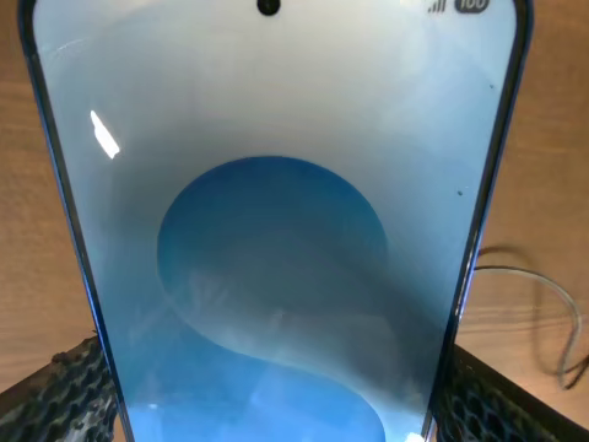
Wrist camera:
point (92, 161) distance to camera (m): 0.067
distance from camera to point (225, 318) (m): 0.081
point (302, 96) vs point (54, 351) farther: point (54, 351)
distant one of point (290, 155), point (400, 407): point (400, 407)
point (222, 59) range from camera (m): 0.061
